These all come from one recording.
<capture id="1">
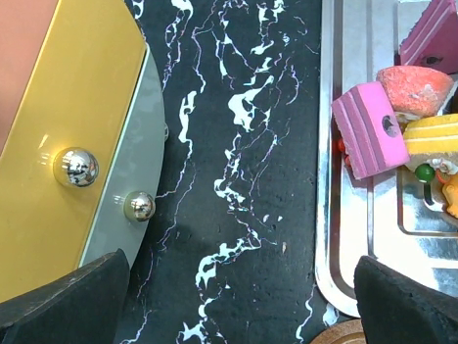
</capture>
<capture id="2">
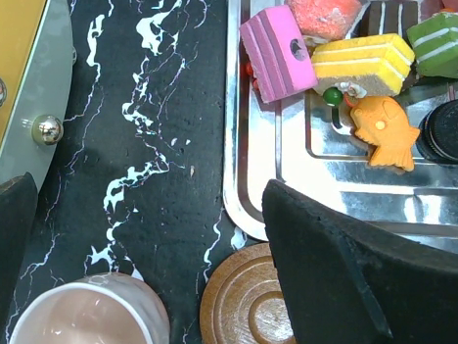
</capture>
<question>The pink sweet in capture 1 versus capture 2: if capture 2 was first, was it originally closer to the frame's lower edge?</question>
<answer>no</answer>
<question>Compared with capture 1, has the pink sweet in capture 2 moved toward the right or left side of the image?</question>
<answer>left</answer>
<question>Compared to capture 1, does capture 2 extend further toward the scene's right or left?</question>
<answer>right</answer>
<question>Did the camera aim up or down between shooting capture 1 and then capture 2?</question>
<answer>down</answer>
